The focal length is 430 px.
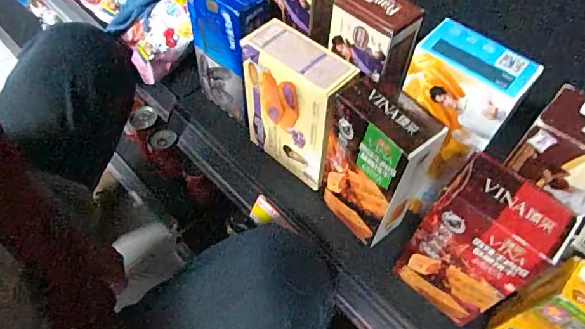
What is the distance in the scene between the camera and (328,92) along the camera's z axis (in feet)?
1.362

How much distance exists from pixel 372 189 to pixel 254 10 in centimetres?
23.5

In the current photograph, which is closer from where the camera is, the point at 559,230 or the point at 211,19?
the point at 559,230

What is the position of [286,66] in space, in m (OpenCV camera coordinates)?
(-0.006, -0.098, 0.431)

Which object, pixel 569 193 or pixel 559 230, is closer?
pixel 559 230

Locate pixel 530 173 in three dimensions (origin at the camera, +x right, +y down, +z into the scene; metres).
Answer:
(0.202, 0.007, 0.369)

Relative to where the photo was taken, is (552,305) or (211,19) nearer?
(552,305)

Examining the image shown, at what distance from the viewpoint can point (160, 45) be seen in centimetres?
62.3

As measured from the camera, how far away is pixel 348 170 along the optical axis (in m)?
0.442

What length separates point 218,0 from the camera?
467 mm

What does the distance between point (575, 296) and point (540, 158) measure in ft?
0.355

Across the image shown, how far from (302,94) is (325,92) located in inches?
1.13

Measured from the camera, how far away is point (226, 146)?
600 millimetres

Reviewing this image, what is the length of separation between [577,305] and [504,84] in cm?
17.7

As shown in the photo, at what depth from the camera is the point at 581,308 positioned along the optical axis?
0.331 m

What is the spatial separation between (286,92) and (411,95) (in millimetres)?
126

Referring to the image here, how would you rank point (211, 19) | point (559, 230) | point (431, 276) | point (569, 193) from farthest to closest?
point (211, 19) > point (431, 276) > point (569, 193) > point (559, 230)

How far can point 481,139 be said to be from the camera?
38.7 centimetres

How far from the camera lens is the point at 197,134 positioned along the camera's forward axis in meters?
0.607

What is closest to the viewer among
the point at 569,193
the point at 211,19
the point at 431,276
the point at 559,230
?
the point at 559,230

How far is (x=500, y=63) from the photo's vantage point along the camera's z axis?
0.354m

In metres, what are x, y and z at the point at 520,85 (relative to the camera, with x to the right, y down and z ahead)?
(0.182, -0.063, 0.345)

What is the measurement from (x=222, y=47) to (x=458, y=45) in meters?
0.274
